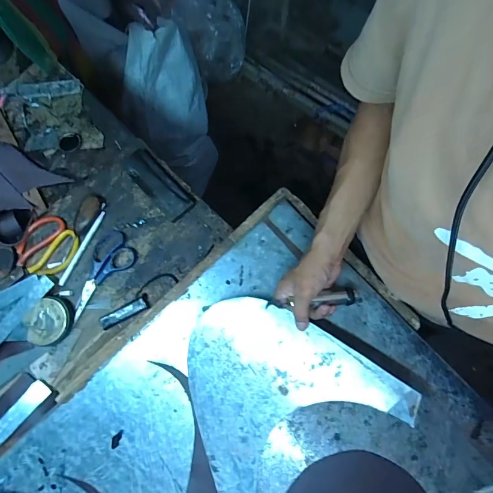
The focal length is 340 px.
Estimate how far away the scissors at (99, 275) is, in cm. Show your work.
Opposite edges: (137, 254), (73, 319)
Physical span across the line of sight ≈ 15.5 cm
Apparent span = √((137 − 73)² + (319 − 254)²) = 91 px
Depth = focal length × physical span / apparent span = 340 × 15.5 / 91 = 57.9 cm
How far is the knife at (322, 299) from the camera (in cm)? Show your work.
Opposite edges: (267, 302), (358, 295)
Physical span across the line of sight ≈ 13.7 cm
Apparent span = √((358 − 267)² + (302 − 295)²) = 91 px
Depth = focal length × physical span / apparent span = 340 × 13.7 / 91 = 51.2 cm
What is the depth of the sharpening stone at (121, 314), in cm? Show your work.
Opposite edges: (101, 326), (148, 299)
Physical span across the line of sight ≈ 9.0 cm
Apparent span = √((148 − 101)² + (326 − 299)²) = 54 px
Depth = focal length × physical span / apparent span = 340 × 9.0 / 54 = 56.7 cm
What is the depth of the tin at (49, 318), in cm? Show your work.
Opposite edges: (49, 295), (49, 346)
Physical span across the line of sight ≈ 8.3 cm
Apparent span = 346 − 295 = 51 px
Depth = focal length × physical span / apparent span = 340 × 8.3 / 51 = 55.3 cm
